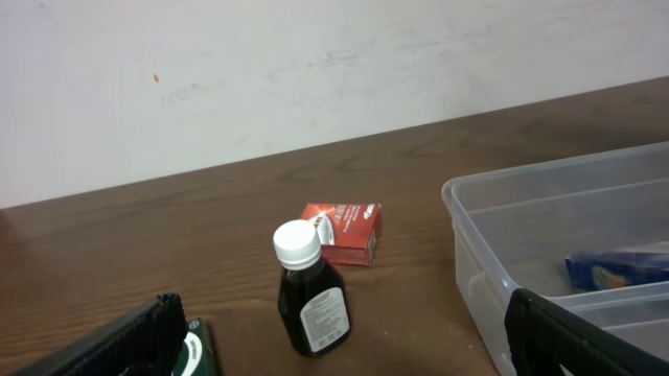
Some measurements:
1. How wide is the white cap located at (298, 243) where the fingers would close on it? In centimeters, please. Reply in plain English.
To fit around the white cap located at (298, 243), the fingers should spread 2.9 cm.
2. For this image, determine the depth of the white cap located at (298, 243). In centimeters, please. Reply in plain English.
The white cap located at (298, 243) lies at roughly 21.7 cm from the camera.
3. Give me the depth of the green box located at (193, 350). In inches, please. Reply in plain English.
The estimated depth of the green box located at (193, 350) from the camera is 10.2 in.
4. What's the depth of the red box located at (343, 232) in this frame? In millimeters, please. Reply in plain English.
The red box located at (343, 232) has a depth from the camera of 342 mm.
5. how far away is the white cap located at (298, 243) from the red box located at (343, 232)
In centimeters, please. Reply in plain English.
The white cap located at (298, 243) lies at a distance from the red box located at (343, 232) of about 13.0 cm.
